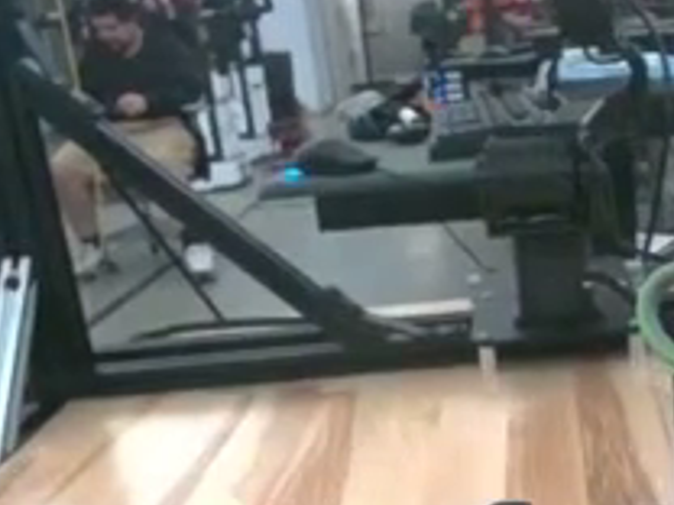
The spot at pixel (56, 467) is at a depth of 680 mm.
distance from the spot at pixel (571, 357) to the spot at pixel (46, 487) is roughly 349 mm
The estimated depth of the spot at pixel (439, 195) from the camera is 1245 mm.
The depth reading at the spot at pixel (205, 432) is 703 mm.
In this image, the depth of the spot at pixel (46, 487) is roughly 653 mm.
